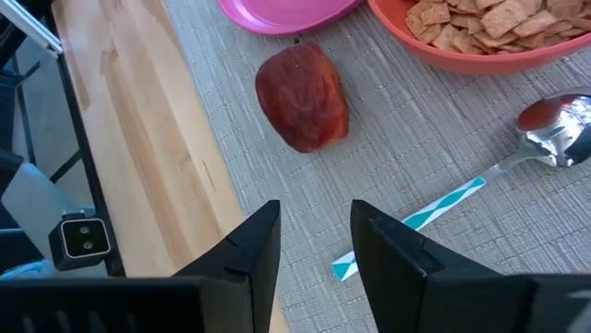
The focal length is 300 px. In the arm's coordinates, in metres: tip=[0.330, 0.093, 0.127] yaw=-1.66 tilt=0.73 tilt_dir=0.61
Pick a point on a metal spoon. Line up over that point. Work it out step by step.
Metal spoon: at (462, 196)
Spot straight below the gripper: (396, 217)
Error right in the picture: about 0.044 m
Error up in the picture: about 0.013 m
Picture right, in the arm's axes = (cos(yaw), sin(yaw)) = (cos(-1.66), sin(-1.66)) = (-0.089, -0.996)
Picture up, in the arm's axes = (-sin(yaw), cos(yaw)) = (0.996, -0.089)
Move = error right * picture right + error up * picture up = 0.044 * (-0.089, -0.996) + 0.013 * (0.996, -0.089) = (0.009, -0.045) m
Goal = tip + move = (0.330, 0.093) + (0.009, -0.045) = (0.339, 0.048) m
Distance to move = sqrt(0.009^2 + (-0.045)^2) = 0.046 m
Lined up before the move (within 0.02 m)? 0.046 >= 0.02, so no
